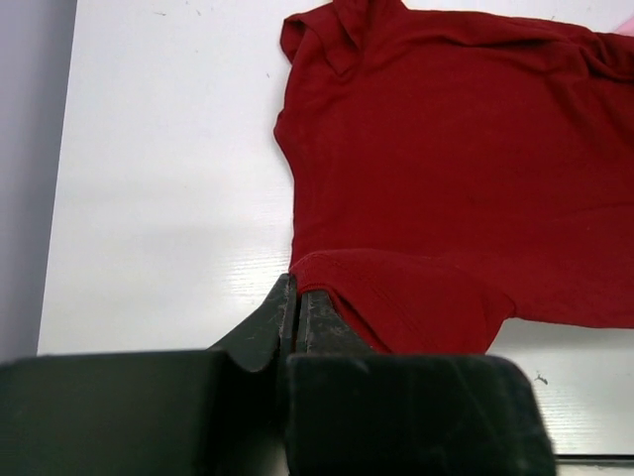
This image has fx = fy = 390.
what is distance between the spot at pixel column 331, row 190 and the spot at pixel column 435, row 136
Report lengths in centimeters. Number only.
14.1
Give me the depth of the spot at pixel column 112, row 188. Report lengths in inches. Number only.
19.1
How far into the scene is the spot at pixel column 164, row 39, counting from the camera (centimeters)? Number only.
52.5
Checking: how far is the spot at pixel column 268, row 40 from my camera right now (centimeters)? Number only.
51.0
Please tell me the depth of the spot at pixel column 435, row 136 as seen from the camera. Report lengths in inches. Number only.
18.1
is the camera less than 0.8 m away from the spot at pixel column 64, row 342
Yes
